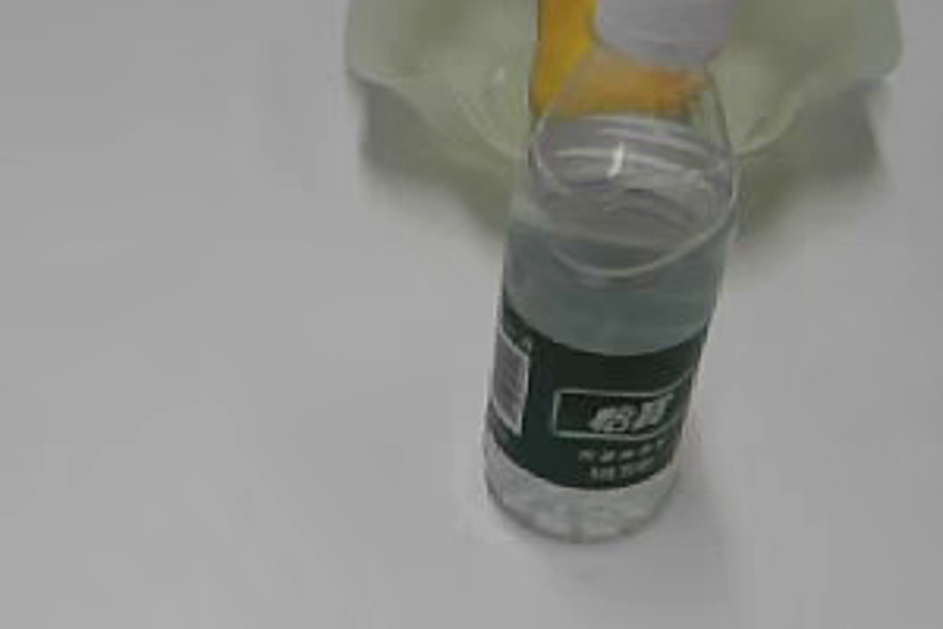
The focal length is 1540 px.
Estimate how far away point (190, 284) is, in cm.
52.8
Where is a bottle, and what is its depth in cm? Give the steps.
Pixel: (623, 218)
Edges: (514, 211), (724, 253)
Size in the image = √((724 − 514)² + (253 − 211)²) = 214 px
Real size ≈ 5.3 cm
Distance from the camera = focal length × real size / size in the image = 1540 × 5.3 / 214 = 38.1 cm
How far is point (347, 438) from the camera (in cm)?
47.9
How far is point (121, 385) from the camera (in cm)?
49.3
